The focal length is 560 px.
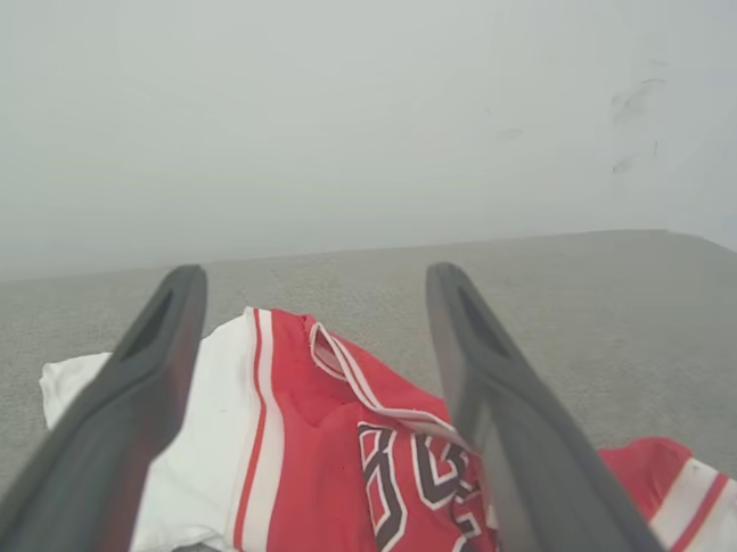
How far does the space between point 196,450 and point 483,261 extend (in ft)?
1.06

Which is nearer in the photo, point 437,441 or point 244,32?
point 437,441

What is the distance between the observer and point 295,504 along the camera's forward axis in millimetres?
237

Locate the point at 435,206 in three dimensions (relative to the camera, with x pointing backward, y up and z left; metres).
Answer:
(-0.723, 0.091, -0.085)

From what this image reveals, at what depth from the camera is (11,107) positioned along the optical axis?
47.5 cm

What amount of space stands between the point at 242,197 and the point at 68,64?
0.21m

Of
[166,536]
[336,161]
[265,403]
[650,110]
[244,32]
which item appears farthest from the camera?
[650,110]

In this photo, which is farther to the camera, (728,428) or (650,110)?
(650,110)

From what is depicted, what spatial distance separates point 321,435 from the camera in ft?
0.88

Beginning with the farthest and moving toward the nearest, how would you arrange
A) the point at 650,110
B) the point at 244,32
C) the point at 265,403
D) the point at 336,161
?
1. the point at 650,110
2. the point at 336,161
3. the point at 244,32
4. the point at 265,403

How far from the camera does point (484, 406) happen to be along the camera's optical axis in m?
0.08

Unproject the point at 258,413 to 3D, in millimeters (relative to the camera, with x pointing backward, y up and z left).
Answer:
(-288, -71, 57)

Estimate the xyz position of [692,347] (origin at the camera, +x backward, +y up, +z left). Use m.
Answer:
(-0.430, -0.053, -0.241)

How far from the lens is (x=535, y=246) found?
0.56 metres

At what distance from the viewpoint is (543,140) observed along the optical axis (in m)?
0.74

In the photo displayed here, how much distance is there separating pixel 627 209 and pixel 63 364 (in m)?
0.81

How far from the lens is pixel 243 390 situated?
30.4 centimetres

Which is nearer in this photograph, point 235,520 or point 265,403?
point 235,520

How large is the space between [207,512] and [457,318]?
19.5 centimetres

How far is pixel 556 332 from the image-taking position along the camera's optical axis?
41.9cm

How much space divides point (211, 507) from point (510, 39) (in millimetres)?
603

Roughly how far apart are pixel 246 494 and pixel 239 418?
51mm

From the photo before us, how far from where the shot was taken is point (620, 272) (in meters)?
0.53
